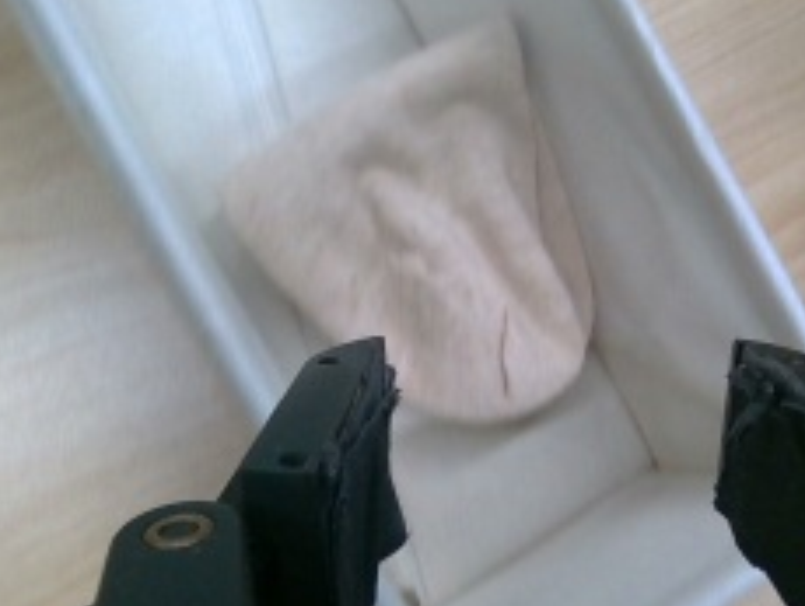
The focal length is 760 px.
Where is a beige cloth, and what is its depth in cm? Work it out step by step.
Pixel: (397, 208)
Endpoints: (354, 93), (516, 416)
Size in pixels = √((516 - 354)² + (416 - 93)²) = 361 px
Physical size ≈ 9.2 cm
Distance = focal length · physical size / size in pixels = 760 · 9.2 / 361 = 19.4 cm
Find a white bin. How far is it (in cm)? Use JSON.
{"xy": [568, 562], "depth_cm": 20.9}
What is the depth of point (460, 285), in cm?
19.5
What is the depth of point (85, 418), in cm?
21.3
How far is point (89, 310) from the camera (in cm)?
21.6
